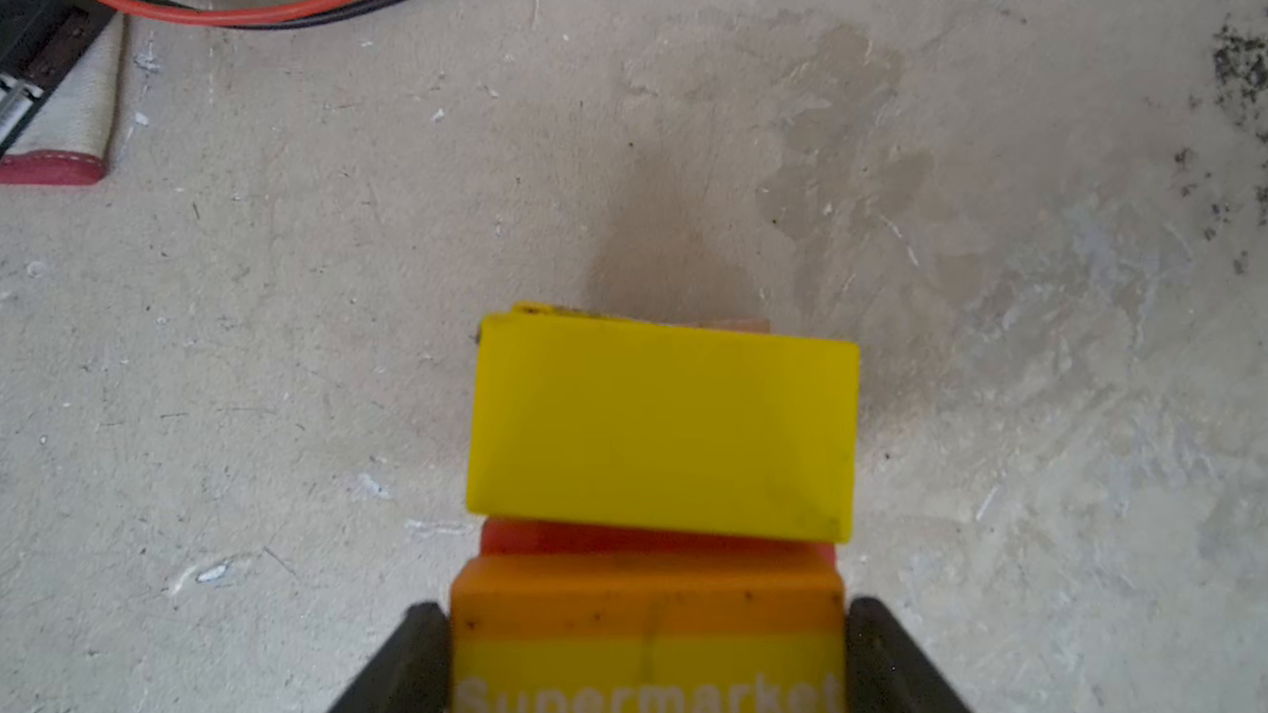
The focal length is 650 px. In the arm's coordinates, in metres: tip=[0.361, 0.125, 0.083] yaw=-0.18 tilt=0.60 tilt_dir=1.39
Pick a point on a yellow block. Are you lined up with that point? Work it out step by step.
Yellow block: at (638, 425)
Where the gripper would land if lowered straight down: (632, 641)
Gap right in the picture ~ 0.001 m
Gap up in the picture ~ 0.029 m
Picture right, in the arm's axes = (cos(yaw), sin(yaw)) = (cos(-0.18), sin(-0.18)) = (0.984, -0.179)
Picture up, in the arm's axes = (-sin(yaw), cos(yaw)) = (0.179, 0.984)
Move = gap right * picture right + gap up * picture up = 0.001 * (0.984, -0.179) + 0.029 * (0.179, 0.984) = (0.006, 0.028) m
Target = tip + move = (0.361, 0.125) + (0.006, 0.028) = (0.367, 0.153) m
Length of the move = sqrt(0.006**2 + 0.028**2) = 0.029 m
Lined up (within 0.02 m)? 0.029 >= 0.02, so no
